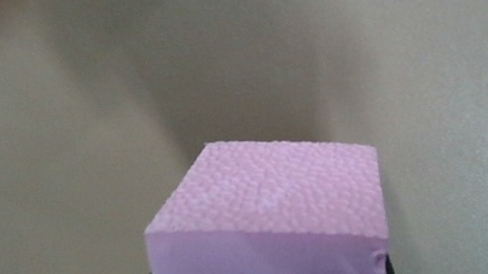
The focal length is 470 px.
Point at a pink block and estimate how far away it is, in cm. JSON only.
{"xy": [267, 240], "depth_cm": 12.1}
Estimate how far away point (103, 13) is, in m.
0.223
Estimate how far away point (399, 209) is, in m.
0.224
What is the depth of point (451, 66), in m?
0.208
